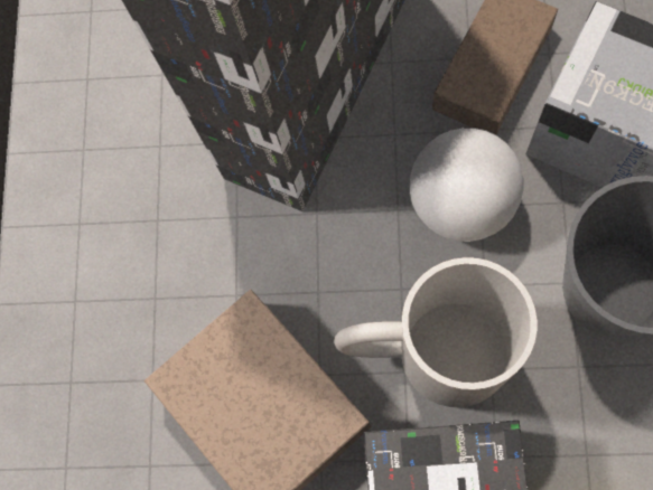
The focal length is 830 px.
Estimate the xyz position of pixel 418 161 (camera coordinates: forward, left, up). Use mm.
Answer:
(486, -53, 48)

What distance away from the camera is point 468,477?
0.418 meters

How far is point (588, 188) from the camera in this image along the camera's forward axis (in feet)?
1.714

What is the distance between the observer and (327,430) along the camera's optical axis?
454mm

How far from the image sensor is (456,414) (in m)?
0.490

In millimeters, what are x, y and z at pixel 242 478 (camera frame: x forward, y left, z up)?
(450, 46, -127)

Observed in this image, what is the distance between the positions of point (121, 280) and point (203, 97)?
0.167 metres

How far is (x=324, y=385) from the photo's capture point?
46.1cm

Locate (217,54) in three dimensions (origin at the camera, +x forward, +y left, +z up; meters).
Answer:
(0.354, 0.046, 0.080)

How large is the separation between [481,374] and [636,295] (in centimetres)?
10.5

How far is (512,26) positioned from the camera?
53.1cm

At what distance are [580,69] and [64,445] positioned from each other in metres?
0.375

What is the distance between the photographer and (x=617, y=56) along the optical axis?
0.466m

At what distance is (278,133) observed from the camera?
0.420 metres

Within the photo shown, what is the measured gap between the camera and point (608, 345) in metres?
0.494
